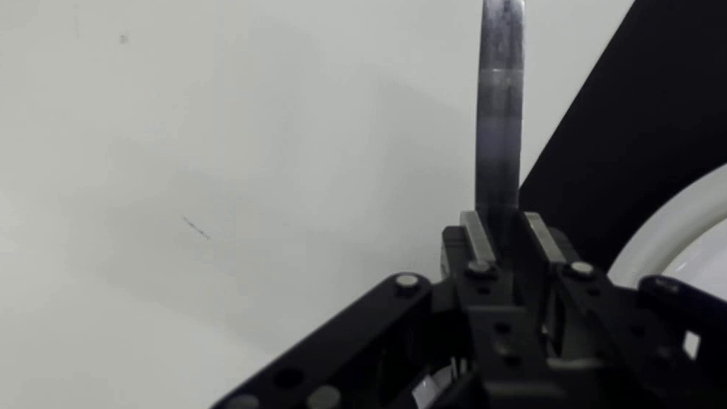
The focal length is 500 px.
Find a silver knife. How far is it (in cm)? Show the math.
Pixel: (500, 104)
Edges: (477, 89), (523, 91)
Size in the image = √((523 - 477)² + (91 - 89)²) = 46 px
True size ≈ 1.5 cm
Depth = focal length × true size / size in the image = 500 × 1.5 / 46 = 16.3 cm
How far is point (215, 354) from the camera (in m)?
0.35
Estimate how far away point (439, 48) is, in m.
0.26
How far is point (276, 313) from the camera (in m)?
0.33
